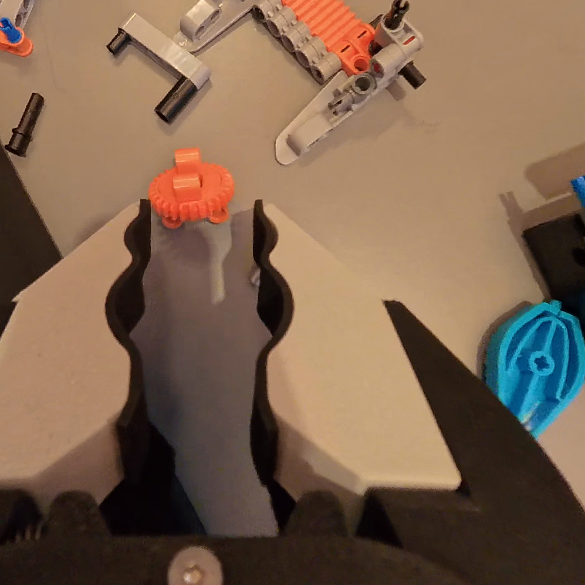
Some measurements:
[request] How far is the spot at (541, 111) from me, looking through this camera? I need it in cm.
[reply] 18.2 cm
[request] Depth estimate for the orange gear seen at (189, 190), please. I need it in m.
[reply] 0.146 m
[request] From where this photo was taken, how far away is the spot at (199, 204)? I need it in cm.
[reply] 14.7 cm
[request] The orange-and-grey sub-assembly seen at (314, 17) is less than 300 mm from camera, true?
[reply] yes
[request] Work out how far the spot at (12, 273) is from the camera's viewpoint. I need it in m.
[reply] 0.141 m
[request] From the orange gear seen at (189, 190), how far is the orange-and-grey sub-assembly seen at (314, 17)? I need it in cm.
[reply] 8.2 cm
